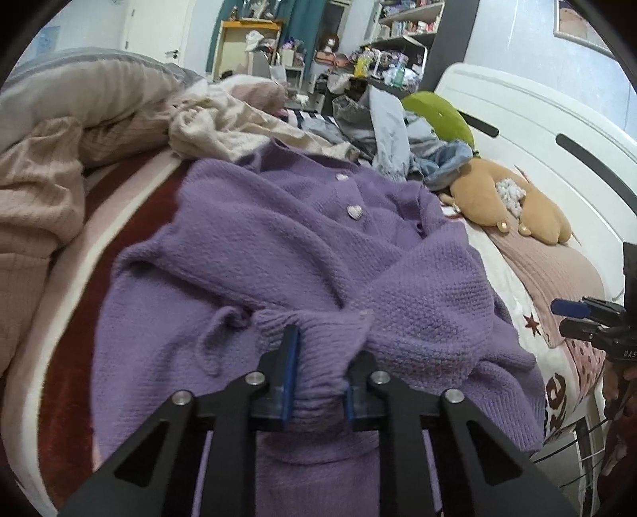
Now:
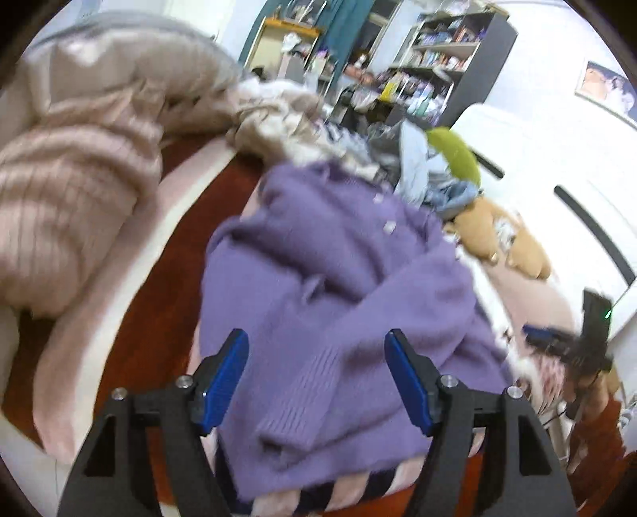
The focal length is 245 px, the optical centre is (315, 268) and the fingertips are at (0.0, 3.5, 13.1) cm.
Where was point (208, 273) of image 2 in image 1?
[103, 317]
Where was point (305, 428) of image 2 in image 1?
out of view
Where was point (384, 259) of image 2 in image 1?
[341, 263]
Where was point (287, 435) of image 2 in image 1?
out of view
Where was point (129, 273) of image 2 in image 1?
[51, 326]
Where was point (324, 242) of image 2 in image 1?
[235, 255]
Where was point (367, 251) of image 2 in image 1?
[312, 256]
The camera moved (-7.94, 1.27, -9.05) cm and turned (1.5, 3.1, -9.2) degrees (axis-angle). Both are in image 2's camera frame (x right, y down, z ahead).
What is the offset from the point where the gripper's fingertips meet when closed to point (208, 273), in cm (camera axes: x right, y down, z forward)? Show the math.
Match in image 1: (103, 317)
Lens distortion: too large to triangulate
Estimated depth ~ 21.1 cm
Right of the camera ~ -9.9 cm
Down from the camera ~ 0.4 cm
From the fingertips = (right, down, depth) - fingertips = (-9.9, 0.4, 21.1) - (0.0, 3.5, 13.1) = (-9.9, -3.1, 8.0) cm
Would the fingertips close on that exact spot? no
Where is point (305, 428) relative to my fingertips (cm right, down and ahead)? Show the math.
Match in image 1: out of view, so can't triangulate
Estimated depth ~ 13.8 cm
Right of the camera ~ -0.7 cm
Down from the camera ~ 10.7 cm
From the fingertips = (right, down, depth) - fingertips = (-0.7, 10.7, 13.8) - (0.0, 3.5, 13.1) = (-0.7, 7.2, 0.7) cm
Would the fingertips close on that exact spot? no
